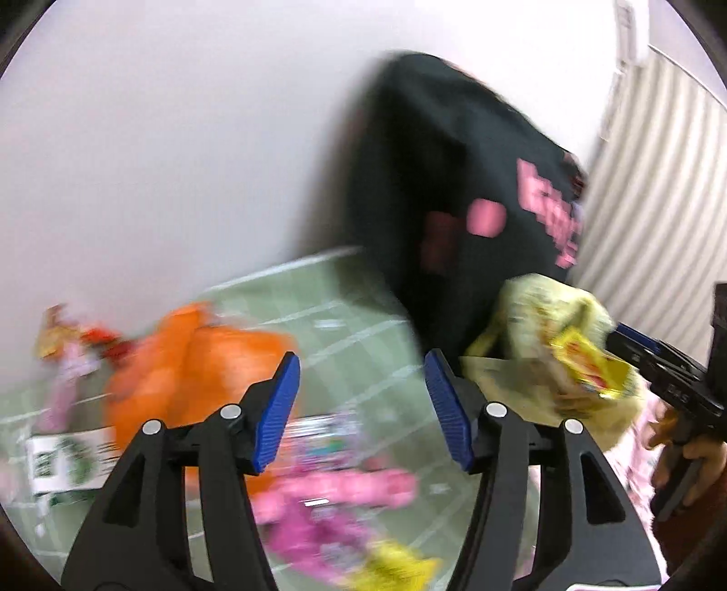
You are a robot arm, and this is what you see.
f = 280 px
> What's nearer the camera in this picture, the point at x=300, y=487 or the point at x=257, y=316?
The nearer one is the point at x=300, y=487.
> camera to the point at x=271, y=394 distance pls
The depth is 8.6 cm.
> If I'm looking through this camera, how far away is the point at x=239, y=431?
Close to 6.9 cm.
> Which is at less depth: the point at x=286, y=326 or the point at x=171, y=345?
Going with the point at x=171, y=345.
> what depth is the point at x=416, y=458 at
I'd estimate 21.9 cm.
